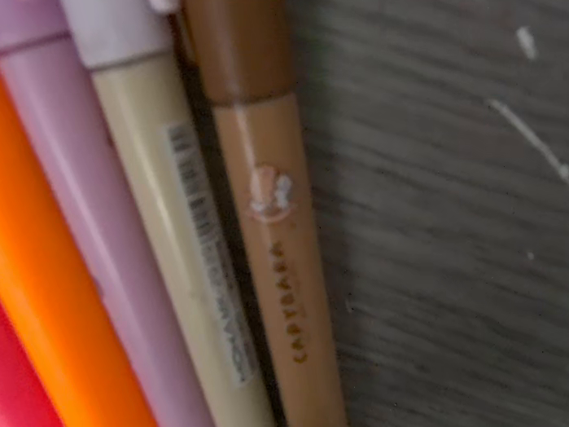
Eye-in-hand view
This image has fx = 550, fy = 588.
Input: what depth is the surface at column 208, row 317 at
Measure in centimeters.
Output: 8.8 centimeters
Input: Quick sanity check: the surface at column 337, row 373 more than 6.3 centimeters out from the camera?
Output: yes
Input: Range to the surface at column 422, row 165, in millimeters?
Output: 84 millimeters
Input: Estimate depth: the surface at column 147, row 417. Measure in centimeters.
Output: 10.1 centimeters
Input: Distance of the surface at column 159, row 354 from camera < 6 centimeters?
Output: no
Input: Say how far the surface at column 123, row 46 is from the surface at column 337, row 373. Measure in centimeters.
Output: 5.7 centimeters
